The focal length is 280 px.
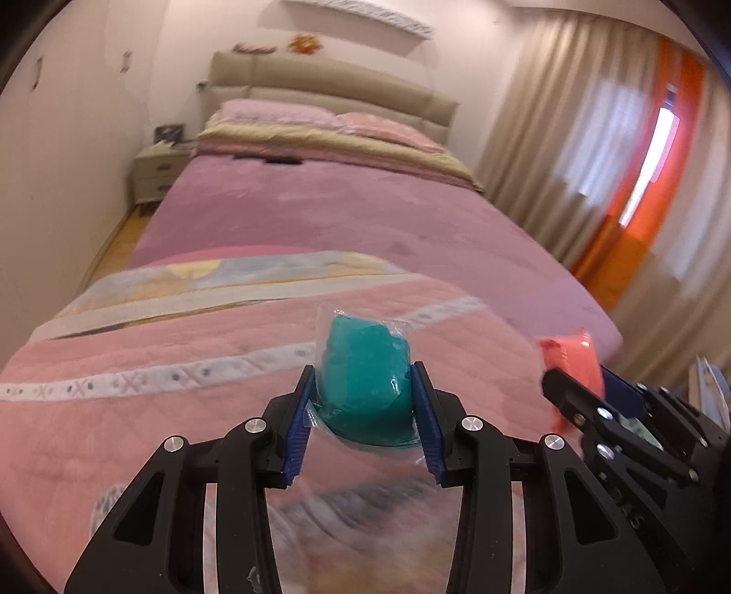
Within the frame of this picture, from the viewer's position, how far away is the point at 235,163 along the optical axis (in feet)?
3.36

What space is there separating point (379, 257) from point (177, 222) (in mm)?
559

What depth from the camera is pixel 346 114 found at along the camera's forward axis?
4.814ft

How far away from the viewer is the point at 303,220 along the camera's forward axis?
75.7 cm

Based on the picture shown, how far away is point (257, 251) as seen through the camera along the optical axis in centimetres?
28.2

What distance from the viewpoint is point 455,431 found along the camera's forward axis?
0.07m

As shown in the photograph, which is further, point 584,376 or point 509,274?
point 509,274

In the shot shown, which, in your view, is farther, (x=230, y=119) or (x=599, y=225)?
(x=599, y=225)

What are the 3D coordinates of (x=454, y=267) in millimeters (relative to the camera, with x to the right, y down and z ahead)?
(253, -101, 779)

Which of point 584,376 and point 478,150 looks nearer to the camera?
point 584,376

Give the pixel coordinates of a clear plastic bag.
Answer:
(363, 379)

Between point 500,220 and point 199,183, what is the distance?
145.4cm

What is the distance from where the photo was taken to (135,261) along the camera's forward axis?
47.7 cm

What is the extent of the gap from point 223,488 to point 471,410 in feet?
0.63

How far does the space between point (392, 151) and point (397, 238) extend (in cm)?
89.2

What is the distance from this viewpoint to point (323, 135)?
49.11 inches

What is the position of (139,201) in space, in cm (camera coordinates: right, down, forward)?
(-157.3, -70.1, 137.5)

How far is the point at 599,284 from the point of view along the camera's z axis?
1372mm
